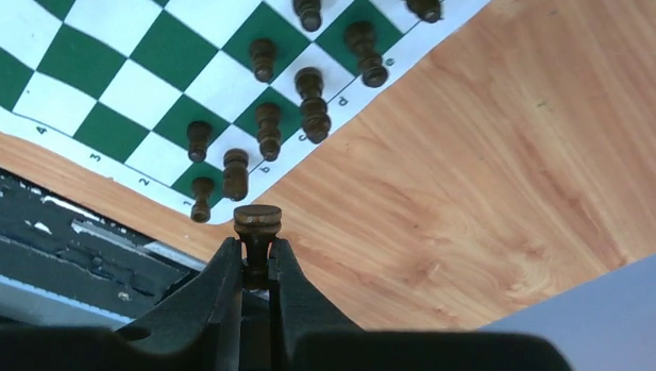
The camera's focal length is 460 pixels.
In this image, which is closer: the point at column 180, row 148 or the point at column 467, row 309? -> point at column 180, row 148
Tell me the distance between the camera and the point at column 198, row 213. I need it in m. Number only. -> 0.315
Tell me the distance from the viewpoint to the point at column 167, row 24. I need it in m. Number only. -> 0.236
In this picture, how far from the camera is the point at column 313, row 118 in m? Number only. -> 0.241
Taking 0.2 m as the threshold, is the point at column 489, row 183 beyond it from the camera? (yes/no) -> Yes
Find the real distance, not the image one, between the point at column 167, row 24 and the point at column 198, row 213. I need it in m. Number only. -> 0.132
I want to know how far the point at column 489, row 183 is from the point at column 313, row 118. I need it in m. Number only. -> 0.188
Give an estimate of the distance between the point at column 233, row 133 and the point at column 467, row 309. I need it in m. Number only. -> 0.354
